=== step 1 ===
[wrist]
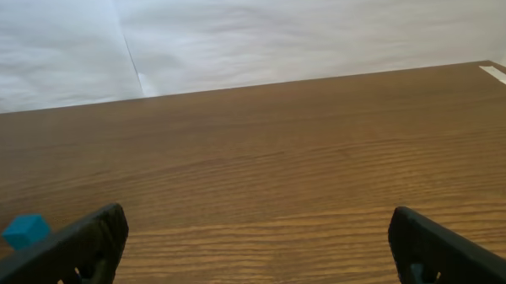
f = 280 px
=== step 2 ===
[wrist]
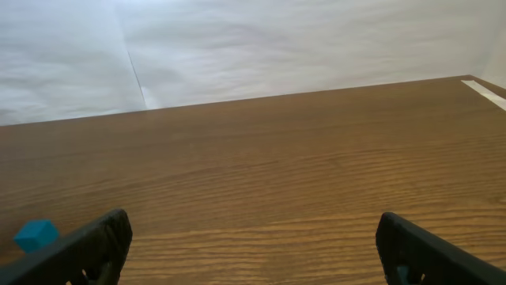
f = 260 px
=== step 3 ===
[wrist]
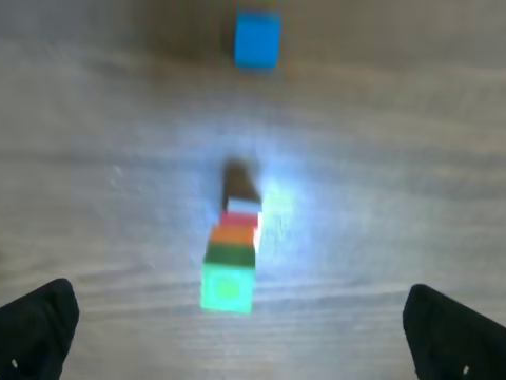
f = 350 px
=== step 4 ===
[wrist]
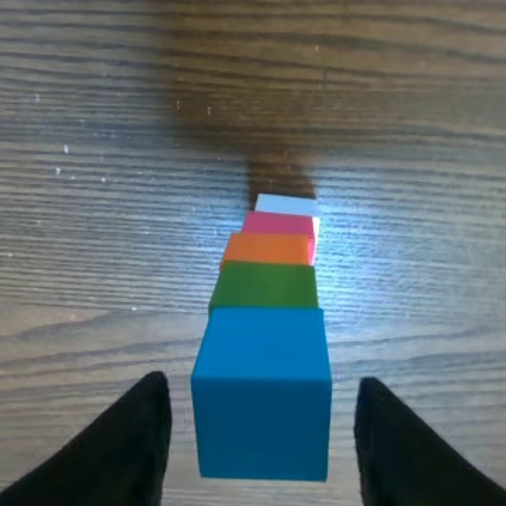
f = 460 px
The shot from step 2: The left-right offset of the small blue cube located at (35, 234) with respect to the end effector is 25.4 centimeters to the left.
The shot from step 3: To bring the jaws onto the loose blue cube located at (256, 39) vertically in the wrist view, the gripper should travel 5.7 centimeters up.
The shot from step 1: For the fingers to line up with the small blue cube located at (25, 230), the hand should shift 25.4 centimeters to the left.
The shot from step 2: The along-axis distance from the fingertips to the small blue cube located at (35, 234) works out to 13.6 centimeters.
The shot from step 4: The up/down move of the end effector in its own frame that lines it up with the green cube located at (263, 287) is 1.2 centimeters up.
